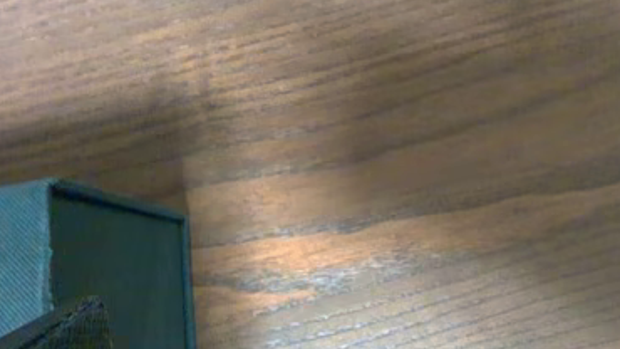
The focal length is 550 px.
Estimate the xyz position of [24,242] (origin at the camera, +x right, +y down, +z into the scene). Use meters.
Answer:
(-0.070, 0.016, 0.143)

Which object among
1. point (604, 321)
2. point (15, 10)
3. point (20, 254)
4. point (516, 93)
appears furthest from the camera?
point (15, 10)

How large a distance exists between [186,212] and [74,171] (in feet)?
0.180

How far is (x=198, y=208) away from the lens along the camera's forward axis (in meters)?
0.227

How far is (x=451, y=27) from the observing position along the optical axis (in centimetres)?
21.7

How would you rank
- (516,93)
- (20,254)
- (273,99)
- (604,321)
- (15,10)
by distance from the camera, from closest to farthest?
(20,254)
(604,321)
(516,93)
(273,99)
(15,10)

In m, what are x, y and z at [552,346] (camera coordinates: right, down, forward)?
(0.086, 0.061, 0.188)

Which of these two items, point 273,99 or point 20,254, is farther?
point 273,99

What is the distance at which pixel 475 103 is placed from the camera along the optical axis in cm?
20.9

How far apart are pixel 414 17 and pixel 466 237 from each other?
0.304ft

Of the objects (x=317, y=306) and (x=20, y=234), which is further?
(x=317, y=306)

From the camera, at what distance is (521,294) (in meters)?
0.193

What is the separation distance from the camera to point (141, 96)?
24.2 centimetres

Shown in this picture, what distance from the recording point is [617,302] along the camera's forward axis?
0.607ft

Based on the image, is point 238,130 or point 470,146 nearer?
point 470,146

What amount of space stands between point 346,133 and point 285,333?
0.080m

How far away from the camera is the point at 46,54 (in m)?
0.257

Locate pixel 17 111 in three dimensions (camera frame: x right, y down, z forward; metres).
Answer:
(-0.129, -0.029, 0.254)

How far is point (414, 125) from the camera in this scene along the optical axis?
0.699ft

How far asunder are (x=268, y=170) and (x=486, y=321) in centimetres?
10.1

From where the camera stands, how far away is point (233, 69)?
0.235 m

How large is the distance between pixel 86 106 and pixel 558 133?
0.654 ft

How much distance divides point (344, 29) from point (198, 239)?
0.344 feet
